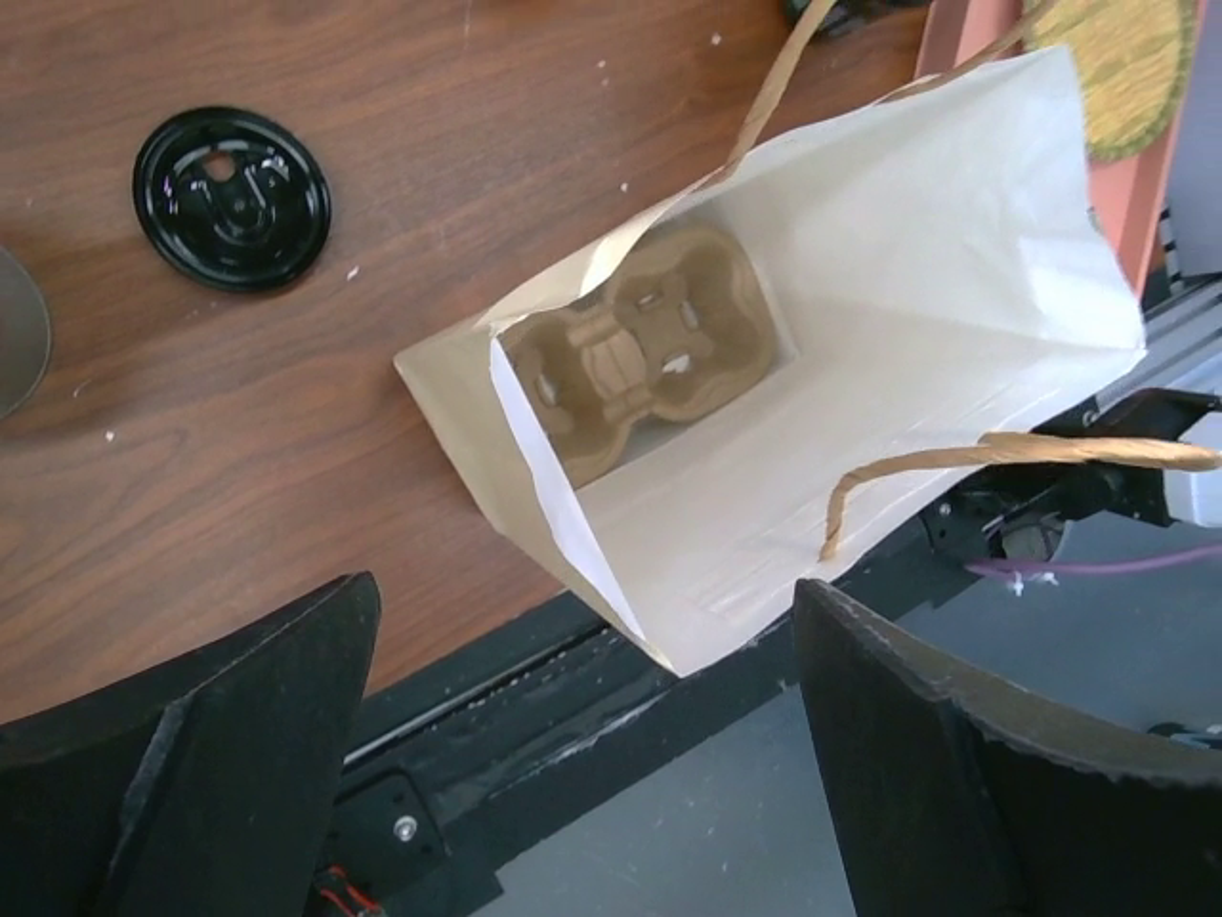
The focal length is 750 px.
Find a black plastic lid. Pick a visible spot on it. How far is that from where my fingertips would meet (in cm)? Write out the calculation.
Where the fingertips would meet: pixel (582, 588), depth ~ 14.8 cm
Black plastic lid: pixel (231, 195), depth ~ 38.3 cm
Ahead = object depth - fingertip depth = 38.3 - 14.8 = 23.5 cm
Right of the fingertips ~ -19.5 cm
Down from the fingertips ~ -16.4 cm
Total distance = sqrt(ahead**2 + right**2 + down**2) = sqrt(23.5**2 + (-19.5)**2 + (-16.4)**2) = 34.7 cm
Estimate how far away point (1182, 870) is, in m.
0.052
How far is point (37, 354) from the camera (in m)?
0.363
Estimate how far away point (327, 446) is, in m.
0.421
